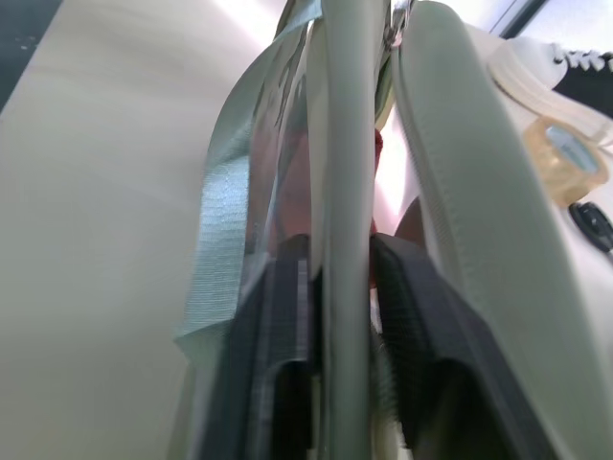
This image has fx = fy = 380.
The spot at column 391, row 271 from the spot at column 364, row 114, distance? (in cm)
Best guess: 3.9 centimetres.
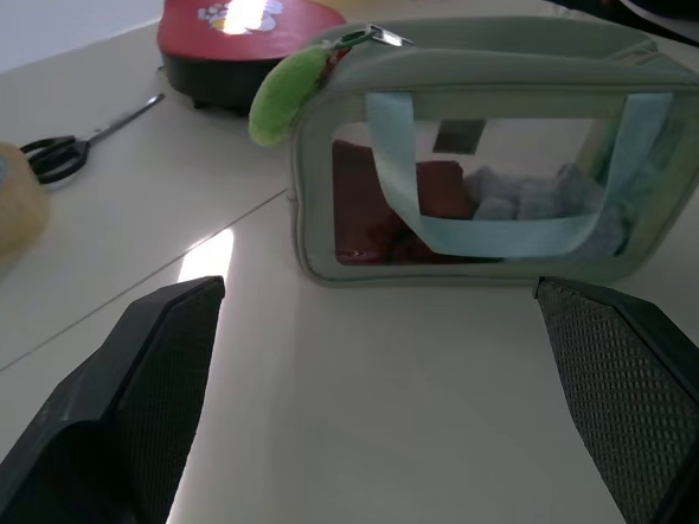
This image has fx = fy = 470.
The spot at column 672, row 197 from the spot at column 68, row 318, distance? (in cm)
Best guess: 40.8 centimetres.
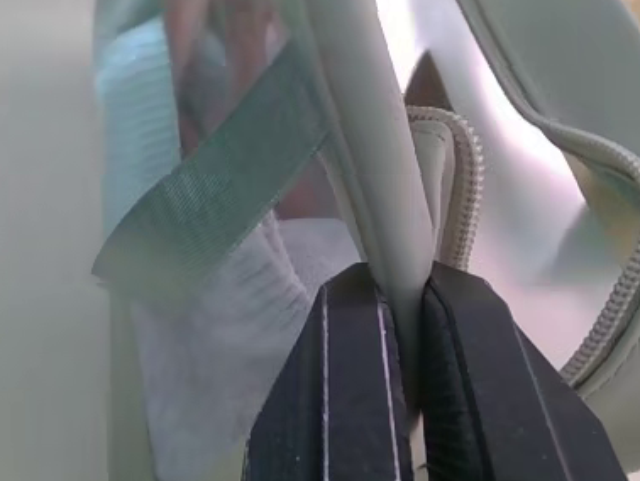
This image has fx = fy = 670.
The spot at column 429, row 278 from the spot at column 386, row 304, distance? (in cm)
Best guess: 0.8 centimetres.
